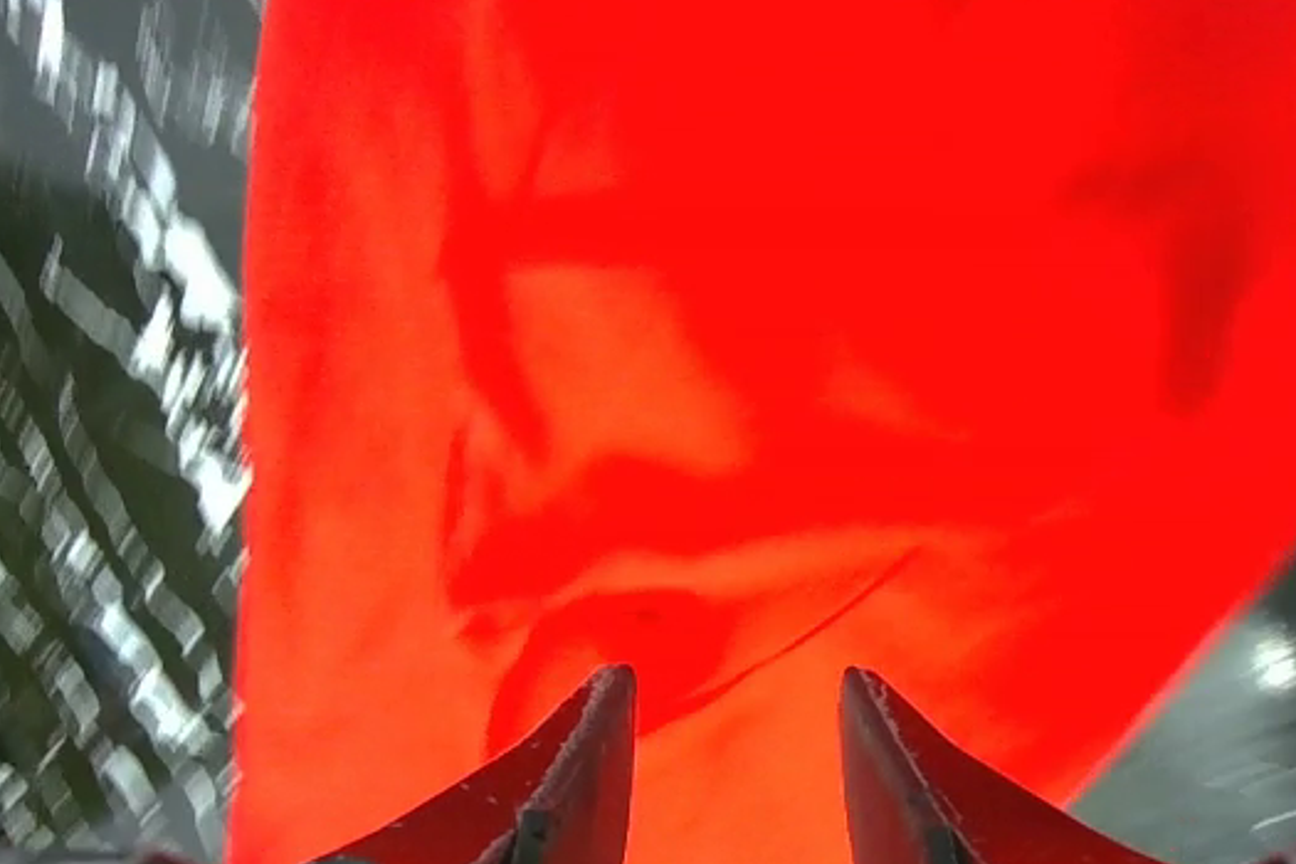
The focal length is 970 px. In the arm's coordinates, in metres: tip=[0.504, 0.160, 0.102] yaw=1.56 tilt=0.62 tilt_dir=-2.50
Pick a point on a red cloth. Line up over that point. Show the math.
Red cloth: pixel (739, 332)
Going straight down, the gripper lands at: (892, 515)
Error right in the image ≈ -0.035 m
Error up in the image ≈ 0.041 m
Image right, in the arm's axes = (cos(yaw), sin(yaw)) = (cos(1.56), sin(1.56)) = (0.011, 1.000)
Image up, in the arm's axes = (-sin(yaw), cos(yaw)) = (-1.000, 0.011)
Move = error right × image right + error up × image up = -0.035 × (0.011, 1.000) + 0.041 × (-1.000, 0.011) = (-0.041, -0.035) m
Goal = tip + move = (0.504, 0.160) + (-0.041, -0.035) = (0.463, 0.125) m
Distance to move = √((-0.041)² + (-0.035)²) = 0.054 m
Already lined up (within 0.02 m)? 0.054 ≥ 0.02, so no
